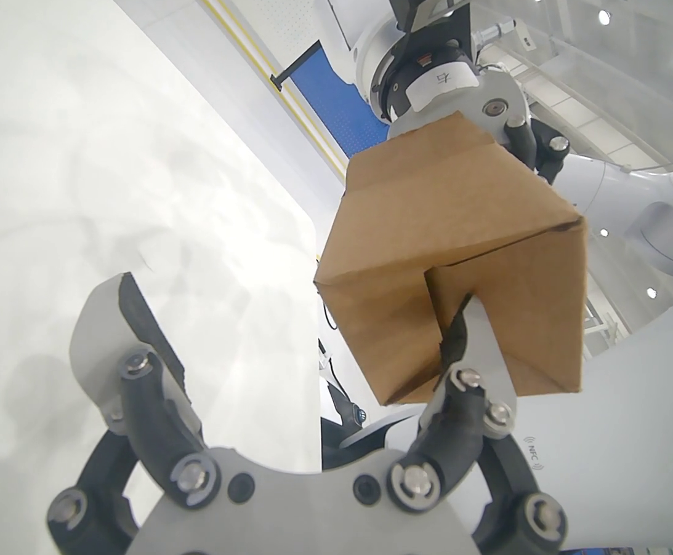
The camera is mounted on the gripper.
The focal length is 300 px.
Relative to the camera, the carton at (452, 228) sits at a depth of 0.102 metres.
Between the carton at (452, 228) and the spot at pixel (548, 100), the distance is 6.744 metres.
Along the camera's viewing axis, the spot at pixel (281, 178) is 2.052 metres out.
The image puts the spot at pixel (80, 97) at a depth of 0.260 metres.
